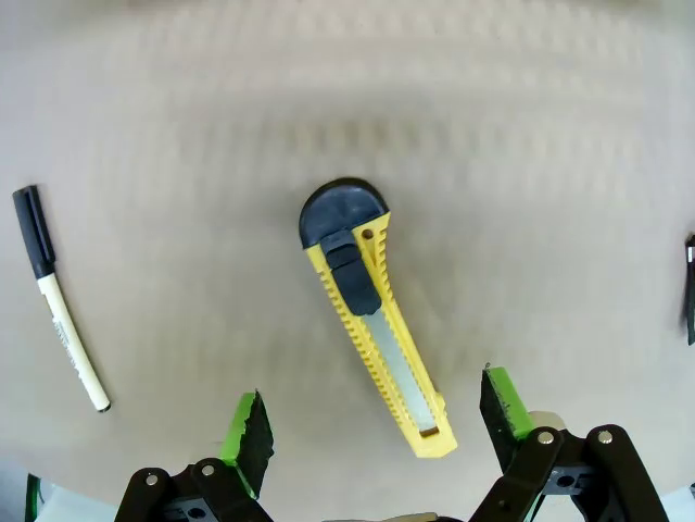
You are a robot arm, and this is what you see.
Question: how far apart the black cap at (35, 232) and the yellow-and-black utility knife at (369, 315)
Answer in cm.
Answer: 18.0 cm

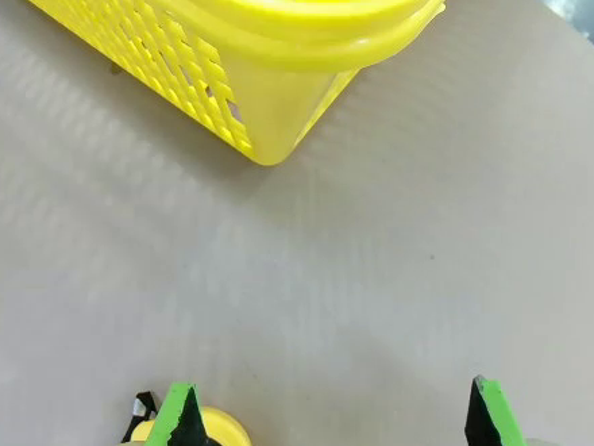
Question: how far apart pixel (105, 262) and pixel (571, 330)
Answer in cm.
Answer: 27.3 cm

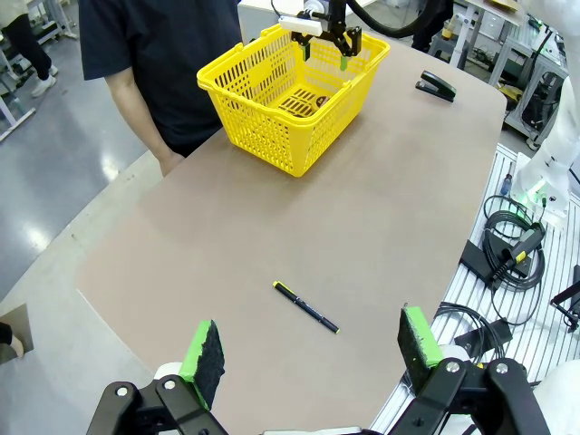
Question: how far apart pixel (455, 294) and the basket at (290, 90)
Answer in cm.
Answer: 64.7 cm

